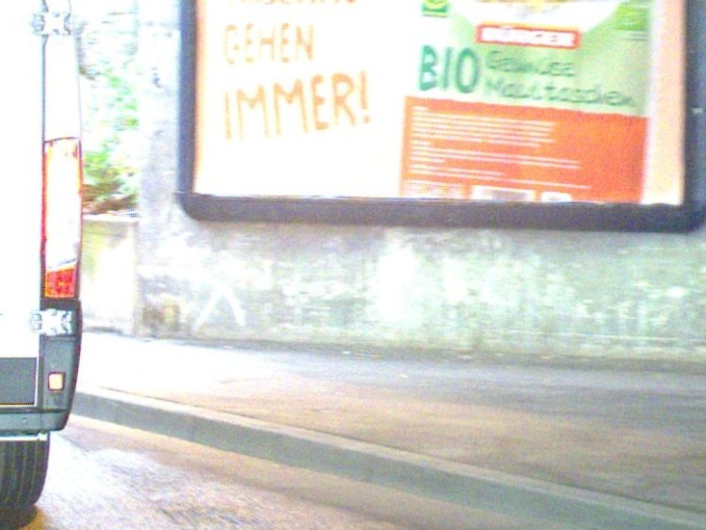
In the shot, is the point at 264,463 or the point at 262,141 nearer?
the point at 264,463

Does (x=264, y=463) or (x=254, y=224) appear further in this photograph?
(x=254, y=224)

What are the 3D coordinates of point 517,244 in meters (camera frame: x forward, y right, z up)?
(20.53, 1.02, 0.13)

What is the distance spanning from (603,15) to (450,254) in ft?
6.07

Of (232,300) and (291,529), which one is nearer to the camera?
(291,529)

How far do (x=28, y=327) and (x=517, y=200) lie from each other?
8.74 m

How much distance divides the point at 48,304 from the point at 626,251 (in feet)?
28.0

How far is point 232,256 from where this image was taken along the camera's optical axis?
2174 centimetres

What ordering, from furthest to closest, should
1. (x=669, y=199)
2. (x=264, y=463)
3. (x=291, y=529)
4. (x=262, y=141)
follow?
(x=262, y=141)
(x=669, y=199)
(x=264, y=463)
(x=291, y=529)

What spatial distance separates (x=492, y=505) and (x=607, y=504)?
76 cm

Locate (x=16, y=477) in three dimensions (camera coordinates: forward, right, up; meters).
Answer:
(12.12, -1.22, -0.77)

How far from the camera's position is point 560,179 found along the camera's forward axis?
2032 centimetres

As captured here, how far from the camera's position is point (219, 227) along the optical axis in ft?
71.5

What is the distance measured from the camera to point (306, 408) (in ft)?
56.1

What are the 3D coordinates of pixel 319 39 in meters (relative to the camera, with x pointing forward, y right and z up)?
(21.25, -0.22, 1.44)

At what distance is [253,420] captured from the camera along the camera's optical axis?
16302 mm

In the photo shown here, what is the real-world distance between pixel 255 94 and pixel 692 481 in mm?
8491

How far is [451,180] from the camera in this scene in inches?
816

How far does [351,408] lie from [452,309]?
12.4 ft

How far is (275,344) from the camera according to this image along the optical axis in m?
21.5

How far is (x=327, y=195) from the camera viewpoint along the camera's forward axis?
21.2m

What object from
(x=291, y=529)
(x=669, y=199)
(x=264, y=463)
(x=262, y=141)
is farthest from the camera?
(x=262, y=141)

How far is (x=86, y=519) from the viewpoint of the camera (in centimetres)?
1251
